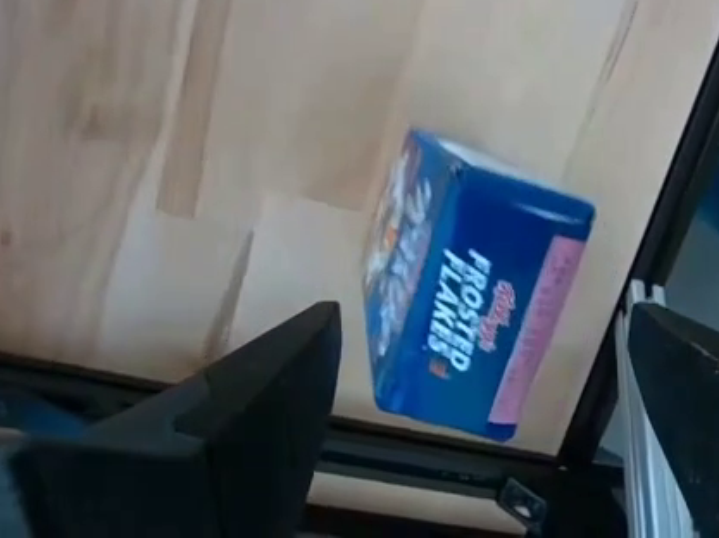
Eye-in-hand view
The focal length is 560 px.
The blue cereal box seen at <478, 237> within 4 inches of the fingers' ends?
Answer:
yes
